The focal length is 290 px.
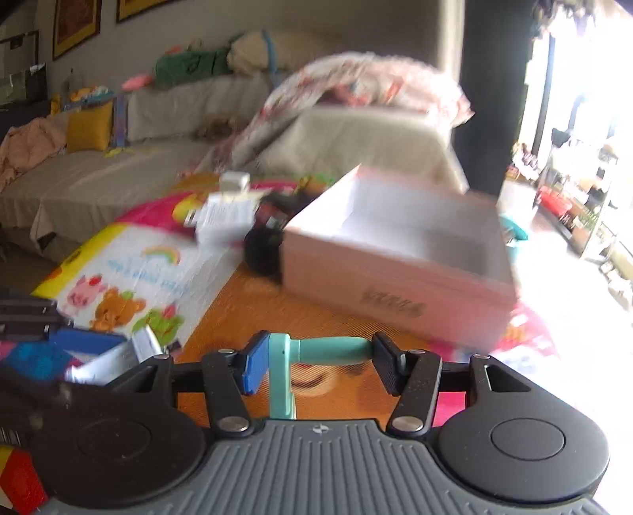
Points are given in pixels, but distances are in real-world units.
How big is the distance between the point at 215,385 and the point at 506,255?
26.9 cm

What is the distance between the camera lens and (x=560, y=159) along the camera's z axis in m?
1.779

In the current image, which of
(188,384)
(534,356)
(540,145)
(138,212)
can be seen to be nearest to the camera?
(188,384)

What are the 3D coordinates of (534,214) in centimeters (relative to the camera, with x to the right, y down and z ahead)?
(174.3, -43.3, 192.6)

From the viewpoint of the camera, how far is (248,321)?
247mm

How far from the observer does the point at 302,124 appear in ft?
1.533

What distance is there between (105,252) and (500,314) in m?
0.434

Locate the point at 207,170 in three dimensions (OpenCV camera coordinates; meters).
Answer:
(-0.308, -0.263, 0.726)

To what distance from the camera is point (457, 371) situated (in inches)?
3.50

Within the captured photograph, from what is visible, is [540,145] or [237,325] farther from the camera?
[540,145]

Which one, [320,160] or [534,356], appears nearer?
[534,356]

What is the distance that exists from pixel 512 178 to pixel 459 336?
3201mm

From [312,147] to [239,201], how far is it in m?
0.190

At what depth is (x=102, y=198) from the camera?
683 millimetres

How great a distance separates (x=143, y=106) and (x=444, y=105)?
1347 mm

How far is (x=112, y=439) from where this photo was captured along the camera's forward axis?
0.136ft

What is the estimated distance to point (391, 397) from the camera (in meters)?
0.194

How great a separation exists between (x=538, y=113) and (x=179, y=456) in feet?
13.240

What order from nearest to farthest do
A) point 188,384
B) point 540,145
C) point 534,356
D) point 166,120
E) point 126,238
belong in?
1. point 188,384
2. point 534,356
3. point 126,238
4. point 166,120
5. point 540,145

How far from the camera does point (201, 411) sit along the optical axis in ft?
0.574

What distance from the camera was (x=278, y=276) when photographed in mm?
296

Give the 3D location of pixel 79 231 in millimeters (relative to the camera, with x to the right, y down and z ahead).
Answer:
(-833, -123, 761)

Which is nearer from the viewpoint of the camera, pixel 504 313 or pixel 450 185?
pixel 504 313
